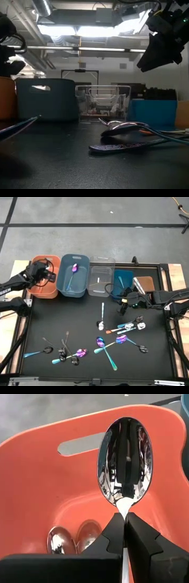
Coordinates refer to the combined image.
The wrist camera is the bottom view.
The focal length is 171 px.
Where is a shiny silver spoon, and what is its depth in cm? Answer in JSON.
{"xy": [125, 462], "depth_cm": 10.7}
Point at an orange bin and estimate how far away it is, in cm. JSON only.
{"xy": [17, 499], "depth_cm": 18.1}
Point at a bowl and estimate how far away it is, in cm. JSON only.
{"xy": [158, 507], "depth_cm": 22.9}
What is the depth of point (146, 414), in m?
0.17
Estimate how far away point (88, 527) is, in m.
0.22
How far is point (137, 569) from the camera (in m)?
0.07
